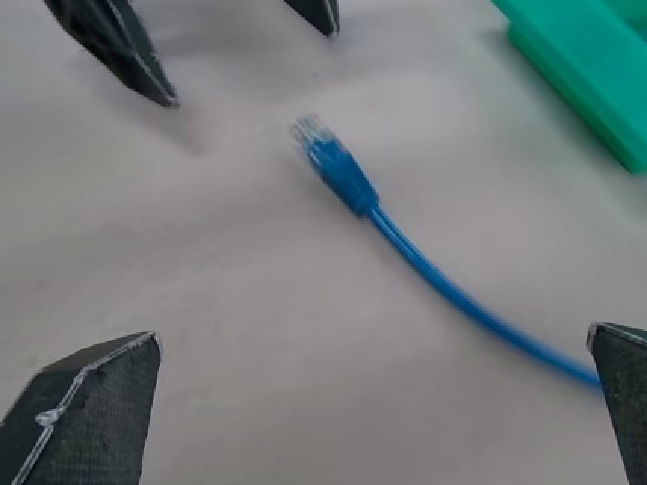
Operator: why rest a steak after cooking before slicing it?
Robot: Resting lets the meat hold on to more of its juices when you cut it.
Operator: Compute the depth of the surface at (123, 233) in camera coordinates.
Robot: The surface at (123, 233) has a depth from the camera of 17.8 cm.
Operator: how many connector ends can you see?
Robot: There is one connector end in view.
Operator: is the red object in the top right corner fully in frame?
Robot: It's green, not red, and it's cut off.
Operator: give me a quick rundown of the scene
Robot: A blue network-style cable with a clear-tipped connector lies on a pale grey surface. Dark gripper fingers show at the edges, and part of a green object is in the top right corner.
